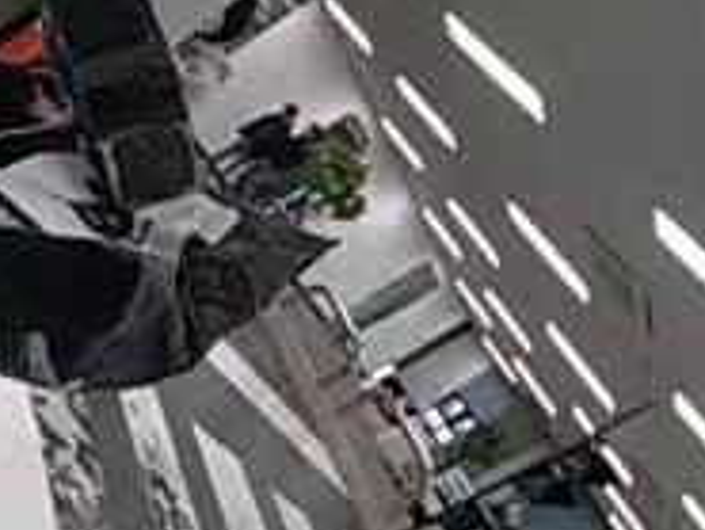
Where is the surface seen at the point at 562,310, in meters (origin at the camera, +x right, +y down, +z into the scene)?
(1.726, 0.383, 7.224)

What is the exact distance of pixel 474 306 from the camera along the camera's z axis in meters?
8.177

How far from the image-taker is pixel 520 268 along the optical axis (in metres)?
7.358

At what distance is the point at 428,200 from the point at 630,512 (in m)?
3.559

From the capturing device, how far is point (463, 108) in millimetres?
7105

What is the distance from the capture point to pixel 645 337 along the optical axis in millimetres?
6285

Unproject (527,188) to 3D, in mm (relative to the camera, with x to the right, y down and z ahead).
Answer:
(1358, -607, 6769)

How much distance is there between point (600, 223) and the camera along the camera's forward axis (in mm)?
5834

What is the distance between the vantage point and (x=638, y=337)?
6.416 m

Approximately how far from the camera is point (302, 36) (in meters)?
7.753

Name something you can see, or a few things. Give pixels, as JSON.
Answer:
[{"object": "packet", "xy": [43, 303]}]

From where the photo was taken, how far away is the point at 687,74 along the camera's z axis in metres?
3.785

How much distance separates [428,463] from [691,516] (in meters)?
2.304

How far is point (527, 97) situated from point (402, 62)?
2.032 metres

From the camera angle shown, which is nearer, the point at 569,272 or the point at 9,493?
the point at 9,493

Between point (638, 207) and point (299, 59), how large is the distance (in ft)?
12.250
